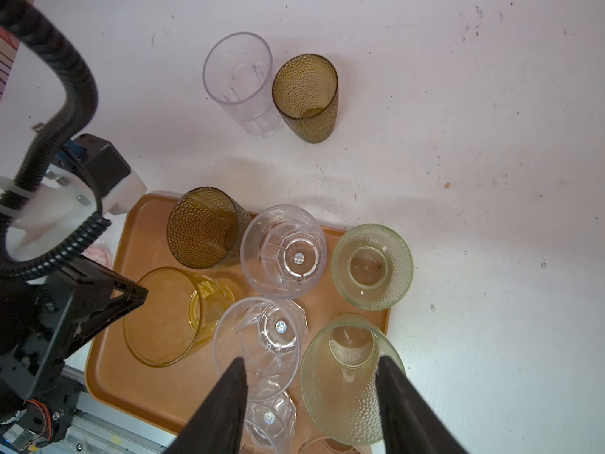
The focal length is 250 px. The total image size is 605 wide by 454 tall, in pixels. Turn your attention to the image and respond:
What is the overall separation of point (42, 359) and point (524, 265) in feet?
1.367

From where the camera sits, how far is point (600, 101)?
28.2cm

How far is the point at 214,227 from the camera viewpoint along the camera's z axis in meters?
0.313

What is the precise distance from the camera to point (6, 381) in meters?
0.156

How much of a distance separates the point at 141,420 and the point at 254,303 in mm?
234

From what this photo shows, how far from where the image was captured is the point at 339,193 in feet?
1.081

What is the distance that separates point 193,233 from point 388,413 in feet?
0.835

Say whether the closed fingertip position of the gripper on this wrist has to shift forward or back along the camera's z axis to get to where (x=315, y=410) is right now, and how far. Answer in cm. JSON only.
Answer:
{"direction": "forward", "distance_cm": 9.7}

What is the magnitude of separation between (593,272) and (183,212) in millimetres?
433

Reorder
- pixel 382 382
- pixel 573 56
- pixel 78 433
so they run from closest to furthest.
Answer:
pixel 382 382 → pixel 573 56 → pixel 78 433

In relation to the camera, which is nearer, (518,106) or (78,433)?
(518,106)

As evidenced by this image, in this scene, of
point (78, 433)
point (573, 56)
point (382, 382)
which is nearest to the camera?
point (382, 382)

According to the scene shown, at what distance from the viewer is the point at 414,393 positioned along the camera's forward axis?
0.072 metres

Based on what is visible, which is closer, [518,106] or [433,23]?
[518,106]

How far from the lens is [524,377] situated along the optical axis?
259mm

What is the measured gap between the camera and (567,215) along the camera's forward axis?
272mm

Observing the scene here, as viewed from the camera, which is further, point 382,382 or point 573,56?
point 573,56

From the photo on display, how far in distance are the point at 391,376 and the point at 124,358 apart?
1.338ft

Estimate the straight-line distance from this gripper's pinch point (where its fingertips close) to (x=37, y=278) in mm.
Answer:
168

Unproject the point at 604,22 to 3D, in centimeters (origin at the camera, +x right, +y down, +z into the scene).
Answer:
(35.6, -22.5, 29.3)

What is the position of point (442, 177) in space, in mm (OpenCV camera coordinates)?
(171, -57, 305)

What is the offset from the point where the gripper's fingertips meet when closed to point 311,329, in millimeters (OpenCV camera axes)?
(10, 66, 214)

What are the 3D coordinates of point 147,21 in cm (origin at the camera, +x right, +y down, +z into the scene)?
(-26.8, -33.4, 44.5)

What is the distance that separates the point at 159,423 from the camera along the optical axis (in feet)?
1.062

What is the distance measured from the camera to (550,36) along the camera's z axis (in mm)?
303

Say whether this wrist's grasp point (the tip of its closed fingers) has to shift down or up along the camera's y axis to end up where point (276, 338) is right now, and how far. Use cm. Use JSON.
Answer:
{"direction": "down", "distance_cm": 7.5}

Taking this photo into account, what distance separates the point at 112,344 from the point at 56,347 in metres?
0.253
